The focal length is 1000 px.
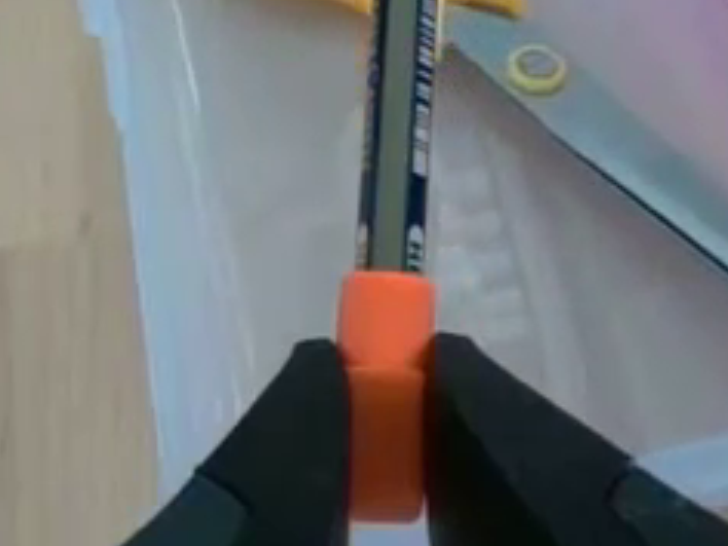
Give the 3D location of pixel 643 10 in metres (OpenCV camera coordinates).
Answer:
(0.059, -0.056, 0.213)

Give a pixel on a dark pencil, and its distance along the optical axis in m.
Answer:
[399, 7], 0.110 m

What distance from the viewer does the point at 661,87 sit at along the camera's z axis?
200 millimetres

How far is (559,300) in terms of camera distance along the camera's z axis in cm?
17.4

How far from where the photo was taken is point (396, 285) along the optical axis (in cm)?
10.4

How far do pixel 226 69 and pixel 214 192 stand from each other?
1.30 inches

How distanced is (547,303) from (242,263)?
5.4 centimetres

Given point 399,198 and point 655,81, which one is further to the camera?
point 655,81

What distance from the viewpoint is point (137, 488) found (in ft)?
0.507

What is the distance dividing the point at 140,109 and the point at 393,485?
0.401 ft

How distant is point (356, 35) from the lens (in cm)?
21.0

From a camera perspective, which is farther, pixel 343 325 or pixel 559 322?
pixel 559 322

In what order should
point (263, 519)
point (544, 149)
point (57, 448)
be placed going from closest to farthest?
point (263, 519) < point (57, 448) < point (544, 149)

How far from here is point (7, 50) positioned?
20.8cm

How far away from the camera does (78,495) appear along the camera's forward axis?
154mm

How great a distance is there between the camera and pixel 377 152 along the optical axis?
0.108 m

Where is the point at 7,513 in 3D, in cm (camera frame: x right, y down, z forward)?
(-5.5, 3.7, 15.2)

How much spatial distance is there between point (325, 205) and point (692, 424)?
73 mm
